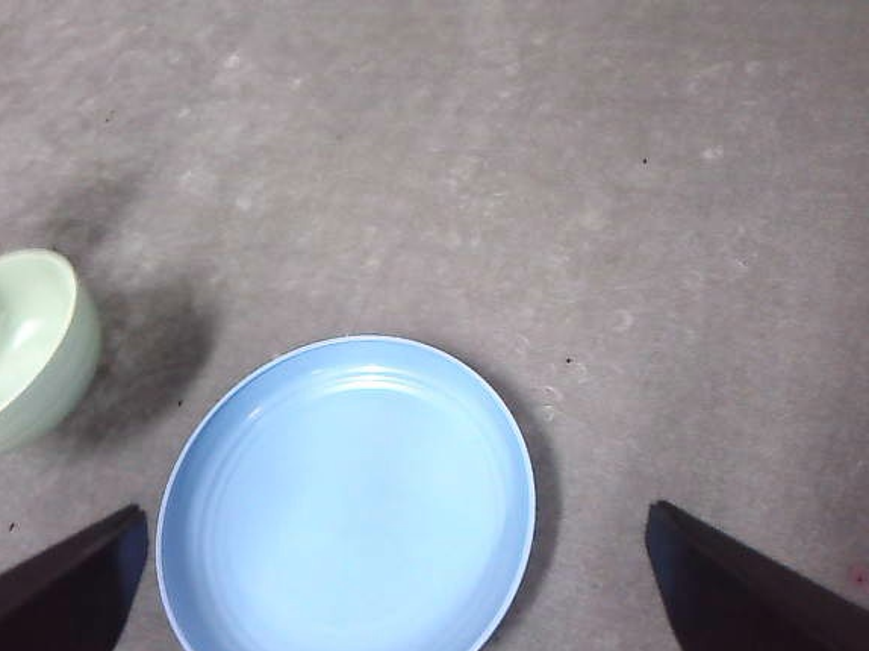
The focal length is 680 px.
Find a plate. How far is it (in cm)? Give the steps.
Location: (347, 524)
Edge pixels: (156, 529), (535, 529)
Apparent span = 535 - 156 = 379 px
True span ≈ 19.6 cm
Depth = focal length · true span / apparent span = 680 · 19.6 / 379 = 35.2 cm
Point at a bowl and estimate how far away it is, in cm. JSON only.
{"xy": [0, 356], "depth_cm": 43.0}
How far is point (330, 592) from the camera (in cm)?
35.5
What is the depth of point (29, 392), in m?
0.340
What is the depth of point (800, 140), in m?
0.437
